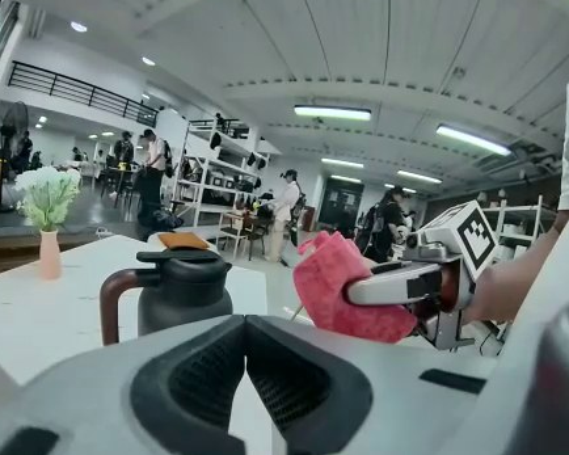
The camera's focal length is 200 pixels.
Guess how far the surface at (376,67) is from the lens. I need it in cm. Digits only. 198.4
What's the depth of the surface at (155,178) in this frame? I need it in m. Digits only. 2.331
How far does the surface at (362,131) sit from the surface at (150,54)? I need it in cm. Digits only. 421.5
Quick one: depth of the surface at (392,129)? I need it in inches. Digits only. 141.9
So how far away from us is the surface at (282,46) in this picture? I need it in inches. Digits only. 74.5
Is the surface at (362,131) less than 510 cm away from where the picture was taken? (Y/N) Y
